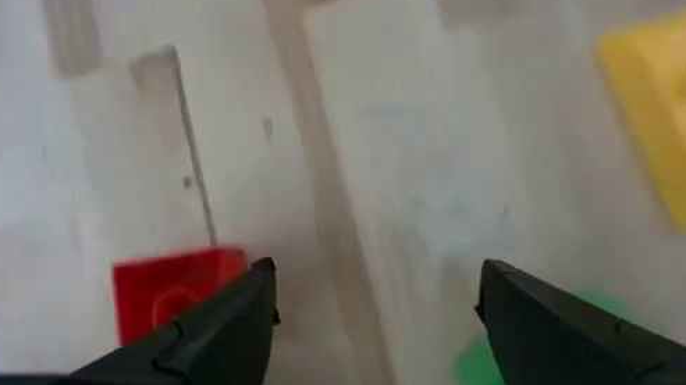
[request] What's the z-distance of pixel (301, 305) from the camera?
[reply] Somewhere near 137 millimetres.
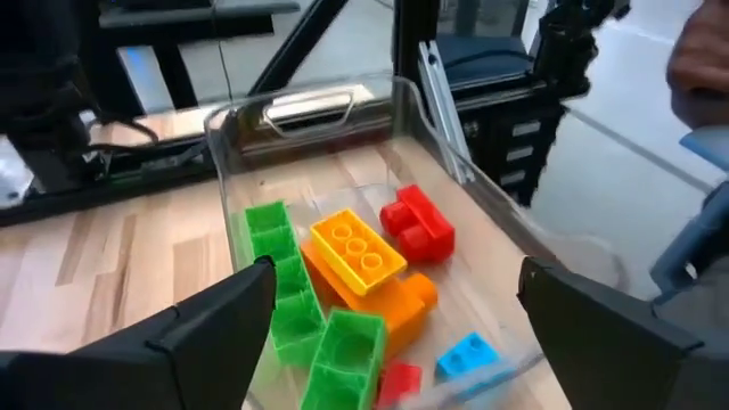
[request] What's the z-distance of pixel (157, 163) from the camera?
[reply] Somewhere near 374 millimetres.
